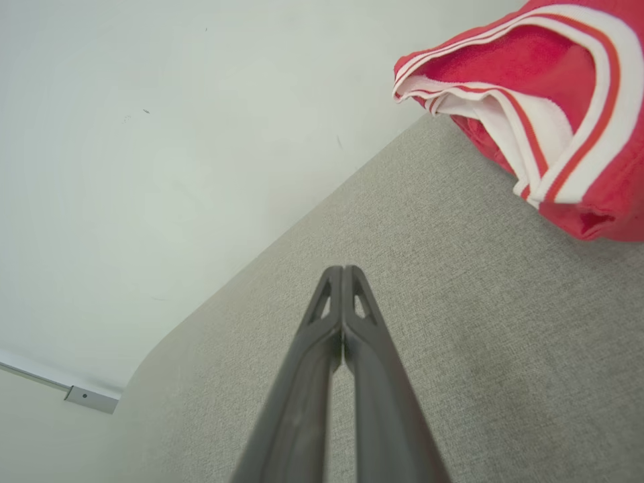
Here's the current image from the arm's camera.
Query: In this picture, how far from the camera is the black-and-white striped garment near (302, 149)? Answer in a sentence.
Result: I don't see any black-and-white striped garment in this image.
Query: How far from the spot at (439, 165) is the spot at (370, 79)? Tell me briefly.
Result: Around 28.2 centimeters, point to point.
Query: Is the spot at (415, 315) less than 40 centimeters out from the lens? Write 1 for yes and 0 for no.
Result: 1
